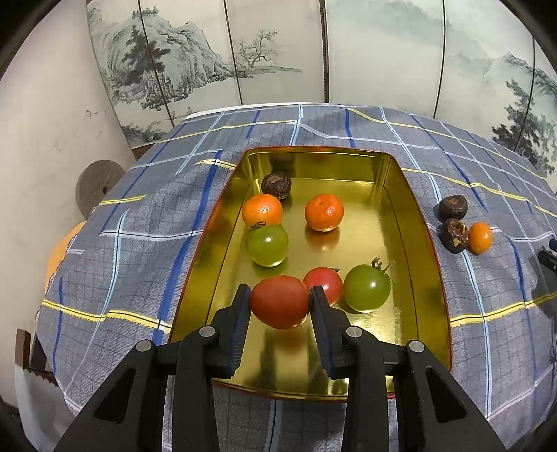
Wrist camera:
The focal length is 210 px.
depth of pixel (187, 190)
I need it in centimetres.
About 24.8 centimetres.
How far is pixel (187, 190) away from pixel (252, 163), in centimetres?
Roughly 8.9 centimetres.
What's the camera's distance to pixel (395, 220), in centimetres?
The camera is 20.6 centimetres from pixel (395, 220).
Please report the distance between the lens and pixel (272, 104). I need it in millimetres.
Around 498 millimetres.
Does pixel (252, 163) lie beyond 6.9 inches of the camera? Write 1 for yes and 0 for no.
1
